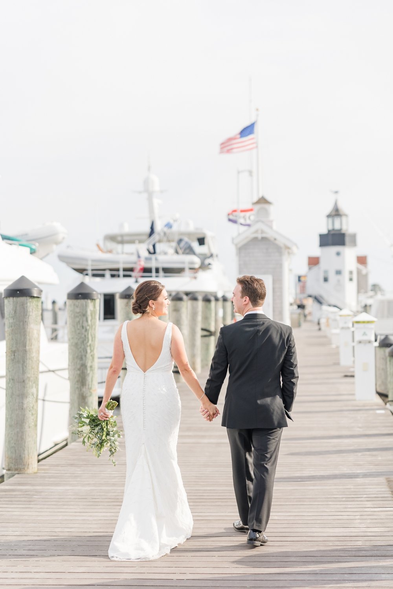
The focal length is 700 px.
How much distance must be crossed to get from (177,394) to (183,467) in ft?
9.46

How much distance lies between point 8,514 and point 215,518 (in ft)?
5.44

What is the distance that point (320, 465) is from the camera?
7410mm

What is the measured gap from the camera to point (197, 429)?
9.88 meters

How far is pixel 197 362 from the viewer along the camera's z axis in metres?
17.3

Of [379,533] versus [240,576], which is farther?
[379,533]

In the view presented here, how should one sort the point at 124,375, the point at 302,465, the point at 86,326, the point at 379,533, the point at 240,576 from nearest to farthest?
the point at 240,576
the point at 379,533
the point at 302,465
the point at 86,326
the point at 124,375

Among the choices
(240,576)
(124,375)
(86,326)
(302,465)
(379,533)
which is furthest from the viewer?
(124,375)

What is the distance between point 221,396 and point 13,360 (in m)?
7.63

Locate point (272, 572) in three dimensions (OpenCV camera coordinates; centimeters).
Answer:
(46, 170, 426)

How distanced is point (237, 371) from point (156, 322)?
0.66 metres

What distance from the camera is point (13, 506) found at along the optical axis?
5848 millimetres

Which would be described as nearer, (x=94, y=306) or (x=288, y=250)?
(x=94, y=306)

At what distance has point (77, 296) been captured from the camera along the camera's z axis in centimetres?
879

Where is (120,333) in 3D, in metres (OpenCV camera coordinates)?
(-0.53, 0.27, 4.85)

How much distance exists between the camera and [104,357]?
19969 mm

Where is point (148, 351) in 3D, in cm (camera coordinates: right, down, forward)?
(-33, 39, 480)

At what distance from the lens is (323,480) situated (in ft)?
22.1

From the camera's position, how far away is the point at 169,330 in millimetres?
4820

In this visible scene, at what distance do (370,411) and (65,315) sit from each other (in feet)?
89.5

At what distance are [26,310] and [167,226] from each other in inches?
986

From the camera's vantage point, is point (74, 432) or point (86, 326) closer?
point (74, 432)

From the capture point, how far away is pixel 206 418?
199 inches
